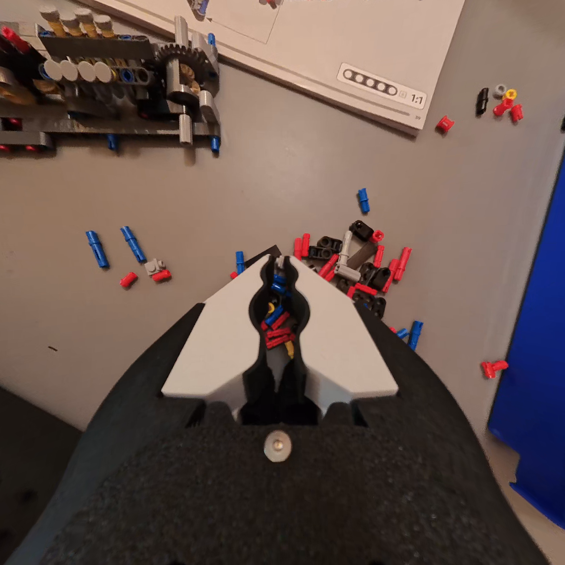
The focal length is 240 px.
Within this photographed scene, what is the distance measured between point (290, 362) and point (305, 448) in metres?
0.109

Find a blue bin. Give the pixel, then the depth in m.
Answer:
(538, 336), 0.150 m

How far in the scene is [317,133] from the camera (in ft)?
0.537

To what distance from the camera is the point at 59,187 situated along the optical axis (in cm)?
15.2

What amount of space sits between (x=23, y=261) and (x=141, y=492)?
0.597 ft

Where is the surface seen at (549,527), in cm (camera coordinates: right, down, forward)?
(18.6, 17.1, 16.5)

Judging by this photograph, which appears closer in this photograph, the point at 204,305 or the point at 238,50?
the point at 204,305

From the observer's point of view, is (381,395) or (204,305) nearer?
(381,395)

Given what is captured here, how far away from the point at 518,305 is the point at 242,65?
0.834 ft

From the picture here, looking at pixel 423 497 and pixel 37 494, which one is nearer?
pixel 423 497

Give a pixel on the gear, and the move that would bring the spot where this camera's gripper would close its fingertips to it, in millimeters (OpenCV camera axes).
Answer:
[177, 52], offset (-58, -114, -19)

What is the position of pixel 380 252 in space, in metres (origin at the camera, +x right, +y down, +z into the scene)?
(0.066, -0.020, 0.159)

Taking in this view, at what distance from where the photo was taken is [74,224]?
0.153 meters

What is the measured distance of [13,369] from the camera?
5.83 inches

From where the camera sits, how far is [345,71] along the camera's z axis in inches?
6.41

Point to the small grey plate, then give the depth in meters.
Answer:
[155,267], 0.151 meters

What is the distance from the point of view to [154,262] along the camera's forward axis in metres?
0.152

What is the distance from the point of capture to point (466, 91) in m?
0.170

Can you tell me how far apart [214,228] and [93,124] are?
9.6cm

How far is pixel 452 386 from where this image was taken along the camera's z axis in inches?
6.46
